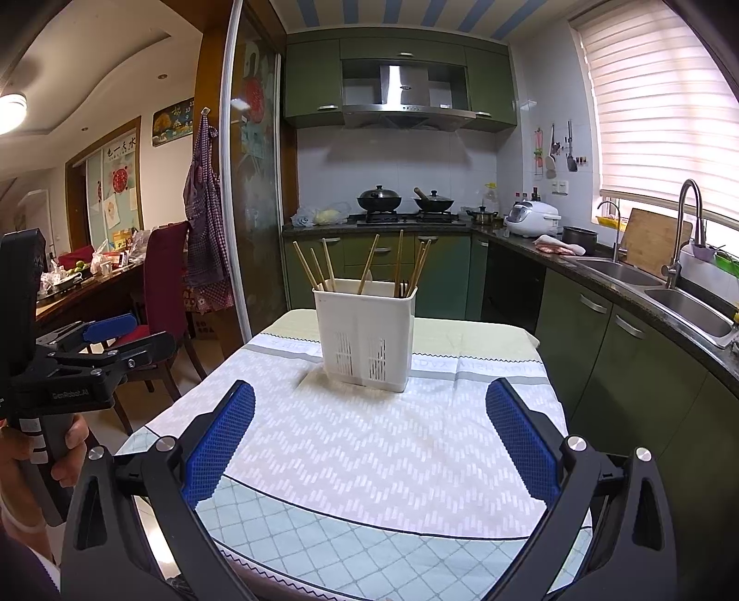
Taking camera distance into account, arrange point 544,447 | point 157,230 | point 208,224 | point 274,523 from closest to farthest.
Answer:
1. point 544,447
2. point 274,523
3. point 157,230
4. point 208,224

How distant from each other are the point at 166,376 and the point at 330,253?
1.263 metres

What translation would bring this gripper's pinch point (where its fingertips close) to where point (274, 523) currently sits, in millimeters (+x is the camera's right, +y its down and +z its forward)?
(-97, 188, 90)

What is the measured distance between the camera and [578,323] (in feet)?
2.608

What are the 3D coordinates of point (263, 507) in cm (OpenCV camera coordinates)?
(-11.2, 21.9, 23.7)

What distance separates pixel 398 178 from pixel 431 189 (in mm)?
298

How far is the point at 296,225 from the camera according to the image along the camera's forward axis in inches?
77.58

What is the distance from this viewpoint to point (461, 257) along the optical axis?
1.879 m

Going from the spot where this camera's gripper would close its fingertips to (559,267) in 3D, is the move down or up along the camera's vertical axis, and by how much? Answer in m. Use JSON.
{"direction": "up", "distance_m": 0.181}

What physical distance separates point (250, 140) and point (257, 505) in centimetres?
154.0

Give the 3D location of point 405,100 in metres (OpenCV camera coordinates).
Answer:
(0.281, -1.511, 1.683)

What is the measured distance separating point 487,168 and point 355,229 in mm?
1390

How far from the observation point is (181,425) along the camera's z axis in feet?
1.114

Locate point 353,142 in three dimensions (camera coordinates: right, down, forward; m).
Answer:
(-0.115, -1.349, 2.074)

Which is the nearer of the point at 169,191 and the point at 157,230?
the point at 157,230

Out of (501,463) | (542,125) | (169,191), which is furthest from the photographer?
(169,191)

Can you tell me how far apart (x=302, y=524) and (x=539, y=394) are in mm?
390

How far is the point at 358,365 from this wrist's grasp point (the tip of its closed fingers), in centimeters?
30.5

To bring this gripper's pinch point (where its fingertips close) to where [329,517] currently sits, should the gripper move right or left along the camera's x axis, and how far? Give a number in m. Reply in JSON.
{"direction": "left", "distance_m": 0.040}

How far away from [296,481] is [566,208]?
6.446 ft

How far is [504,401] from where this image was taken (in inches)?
3.74

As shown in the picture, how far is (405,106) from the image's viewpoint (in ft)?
5.144

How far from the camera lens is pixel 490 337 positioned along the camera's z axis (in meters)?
0.568

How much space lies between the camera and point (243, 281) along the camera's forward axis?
1252 mm

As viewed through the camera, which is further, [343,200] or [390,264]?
[343,200]

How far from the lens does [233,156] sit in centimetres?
107.3

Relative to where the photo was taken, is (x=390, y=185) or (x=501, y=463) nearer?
(x=501, y=463)
